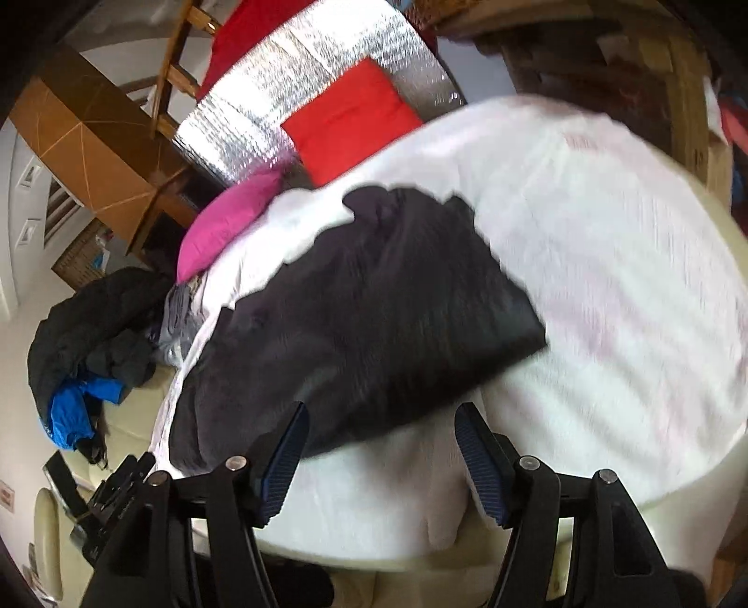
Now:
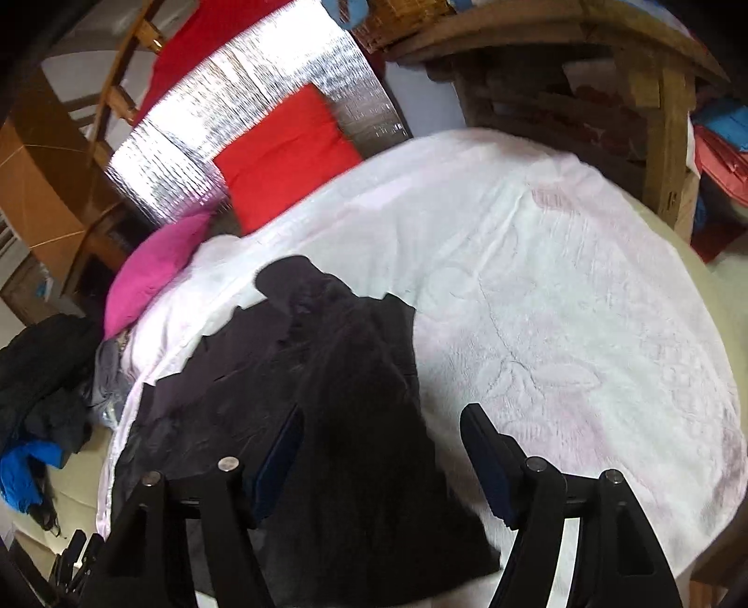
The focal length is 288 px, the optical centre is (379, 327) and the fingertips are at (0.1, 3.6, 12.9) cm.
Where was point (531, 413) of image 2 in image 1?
[567, 279]
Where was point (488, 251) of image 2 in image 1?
[530, 176]
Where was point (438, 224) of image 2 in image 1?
[490, 161]
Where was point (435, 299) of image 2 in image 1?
[490, 206]
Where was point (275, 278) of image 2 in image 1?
[360, 198]
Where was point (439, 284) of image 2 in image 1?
[492, 197]
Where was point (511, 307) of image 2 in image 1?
[549, 212]
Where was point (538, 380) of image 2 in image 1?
[571, 259]
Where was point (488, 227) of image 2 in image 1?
[530, 161]
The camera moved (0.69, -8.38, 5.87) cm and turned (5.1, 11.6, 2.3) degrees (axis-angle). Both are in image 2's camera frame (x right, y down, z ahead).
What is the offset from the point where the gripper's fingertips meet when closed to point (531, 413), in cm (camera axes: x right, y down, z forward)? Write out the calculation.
In image 1: (567, 279)
Lens distortion: too large to triangulate
Depth ≈ 16.6 cm
Right of the camera ≈ 10.2 cm
Down from the camera ≈ 5.7 cm
From the fingertips = (right, down, depth) - fingertips = (10.2, 5.7, 16.6) - (0.1, 3.6, 12.9) = (10.1, 2.1, 3.7) cm
Between the fingers? no
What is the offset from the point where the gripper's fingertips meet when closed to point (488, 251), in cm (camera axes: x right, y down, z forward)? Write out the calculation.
In image 1: (530, 176)
Lens distortion: too large to triangulate
Depth ≈ 26.0 cm
Right of the camera ≈ 10.7 cm
Down from the camera ≈ -7.5 cm
From the fingertips = (right, down, depth) - fingertips = (10.7, -7.5, 26.0) - (0.1, 3.6, 12.9) = (10.6, -11.1, 13.1) cm
Between the fingers? no
